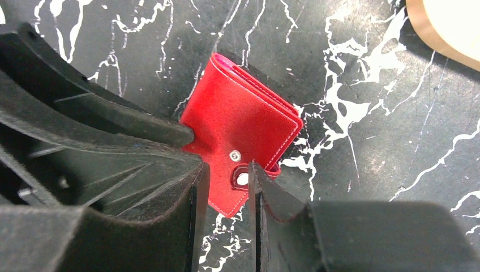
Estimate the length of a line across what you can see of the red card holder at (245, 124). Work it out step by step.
Physical size ~ 8.5 cm
Edges: (186, 107), (277, 175)
Size in pixels = sqrt((277 - 186)**2 + (175 - 107)**2) = 114 px
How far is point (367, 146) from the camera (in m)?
0.159
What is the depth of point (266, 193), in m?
0.092
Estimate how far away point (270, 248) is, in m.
0.060
